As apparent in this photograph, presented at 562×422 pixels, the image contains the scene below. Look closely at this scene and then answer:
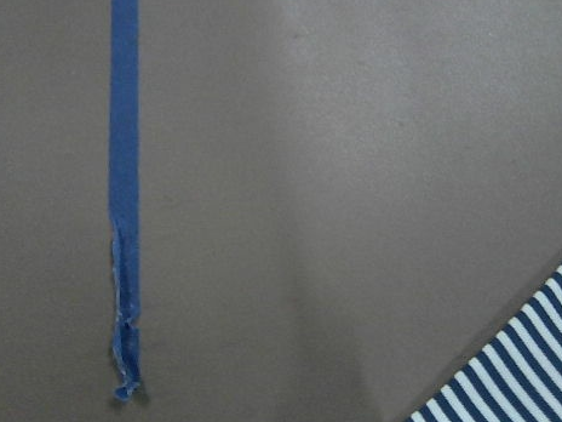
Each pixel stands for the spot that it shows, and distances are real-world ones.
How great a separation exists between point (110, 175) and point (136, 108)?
0.084 feet

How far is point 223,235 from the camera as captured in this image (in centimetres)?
19.0

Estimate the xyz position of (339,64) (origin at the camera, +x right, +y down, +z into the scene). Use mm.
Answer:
(22, -54, 207)

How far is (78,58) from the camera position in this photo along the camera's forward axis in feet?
0.671

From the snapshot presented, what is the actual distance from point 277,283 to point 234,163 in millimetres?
44

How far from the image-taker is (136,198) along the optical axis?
0.631ft

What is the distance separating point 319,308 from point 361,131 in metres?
0.065

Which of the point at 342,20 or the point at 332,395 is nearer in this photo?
the point at 332,395

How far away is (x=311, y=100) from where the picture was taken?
0.203 meters

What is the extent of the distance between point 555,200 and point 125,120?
154 millimetres

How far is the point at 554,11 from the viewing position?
21.6 cm

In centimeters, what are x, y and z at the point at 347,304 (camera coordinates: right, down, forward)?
(2.2, 3.1, 18.5)

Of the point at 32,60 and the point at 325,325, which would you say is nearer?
the point at 325,325

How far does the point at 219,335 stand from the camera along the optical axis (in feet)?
0.597

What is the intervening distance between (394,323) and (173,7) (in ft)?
0.456

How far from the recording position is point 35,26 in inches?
8.16

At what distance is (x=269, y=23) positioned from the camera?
210mm

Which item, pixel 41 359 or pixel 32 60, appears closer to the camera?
pixel 41 359

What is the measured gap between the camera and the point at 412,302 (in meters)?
0.186

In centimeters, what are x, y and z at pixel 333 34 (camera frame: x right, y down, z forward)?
(2.0, -6.6, 21.0)

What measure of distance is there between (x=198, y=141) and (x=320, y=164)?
44 millimetres
